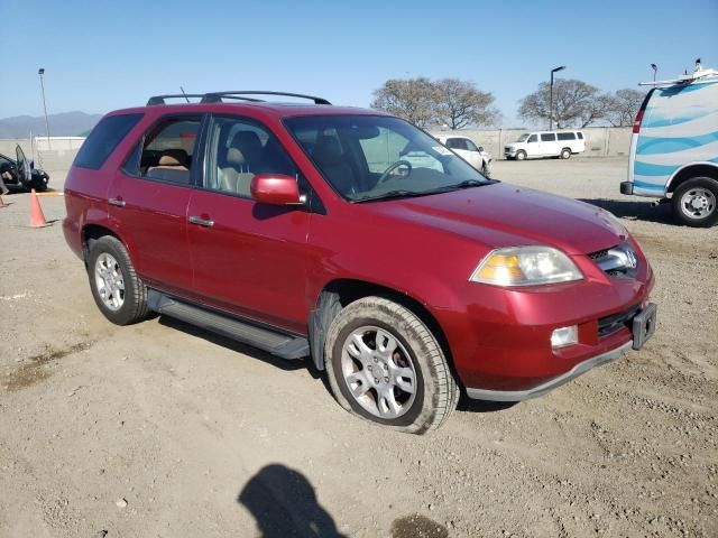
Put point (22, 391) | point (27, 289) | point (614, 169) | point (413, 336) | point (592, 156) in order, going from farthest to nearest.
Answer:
point (592, 156) > point (614, 169) > point (27, 289) > point (22, 391) > point (413, 336)

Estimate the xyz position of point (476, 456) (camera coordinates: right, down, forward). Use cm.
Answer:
(62, 99, 308)

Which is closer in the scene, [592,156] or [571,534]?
[571,534]

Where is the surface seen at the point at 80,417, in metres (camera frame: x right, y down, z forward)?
(-1.72, 0.92, 3.59)

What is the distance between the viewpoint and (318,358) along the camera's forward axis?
3.60 m

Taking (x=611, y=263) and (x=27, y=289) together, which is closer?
(x=611, y=263)

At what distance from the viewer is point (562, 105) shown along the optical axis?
2813 inches

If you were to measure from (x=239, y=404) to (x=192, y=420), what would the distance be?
0.31 metres

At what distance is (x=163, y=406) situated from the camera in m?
3.71

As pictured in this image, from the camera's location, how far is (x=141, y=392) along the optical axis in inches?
154

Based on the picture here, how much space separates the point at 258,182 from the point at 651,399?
2724 millimetres

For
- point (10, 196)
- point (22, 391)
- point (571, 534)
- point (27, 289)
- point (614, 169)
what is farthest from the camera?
point (614, 169)

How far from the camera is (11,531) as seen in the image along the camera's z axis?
260 cm

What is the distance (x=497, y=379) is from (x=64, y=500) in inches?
86.1

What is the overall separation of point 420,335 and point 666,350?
92.3 inches

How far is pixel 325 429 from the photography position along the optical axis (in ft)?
11.0

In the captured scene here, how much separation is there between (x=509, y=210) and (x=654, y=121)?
7.66 metres

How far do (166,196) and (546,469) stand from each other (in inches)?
124

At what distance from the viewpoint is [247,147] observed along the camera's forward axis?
4004 mm

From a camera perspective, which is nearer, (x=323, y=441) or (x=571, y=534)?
(x=571, y=534)

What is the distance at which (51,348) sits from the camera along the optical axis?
474 centimetres

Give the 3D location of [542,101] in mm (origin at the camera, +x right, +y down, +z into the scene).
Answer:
(22076, -20186, 70188)

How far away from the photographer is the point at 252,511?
269 cm
